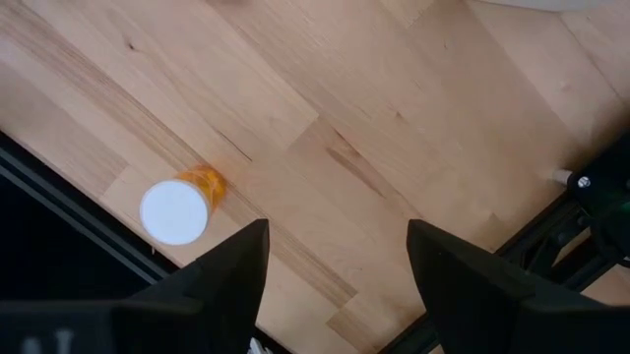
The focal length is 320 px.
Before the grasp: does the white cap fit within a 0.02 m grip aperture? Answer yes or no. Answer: no
